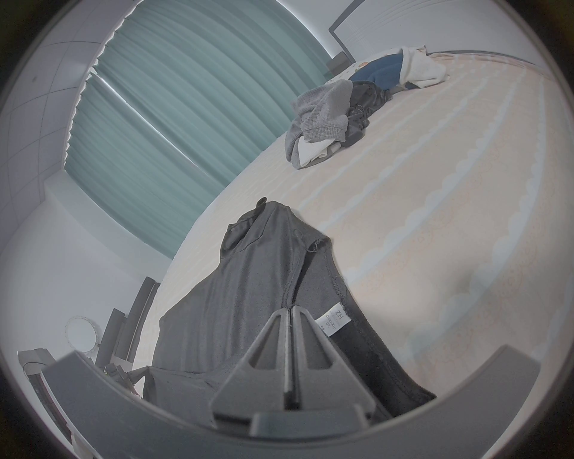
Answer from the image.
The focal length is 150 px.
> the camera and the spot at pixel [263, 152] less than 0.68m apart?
no
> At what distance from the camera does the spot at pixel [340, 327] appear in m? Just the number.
0.108
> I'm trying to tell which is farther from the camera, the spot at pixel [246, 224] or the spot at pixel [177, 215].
spot at pixel [177, 215]
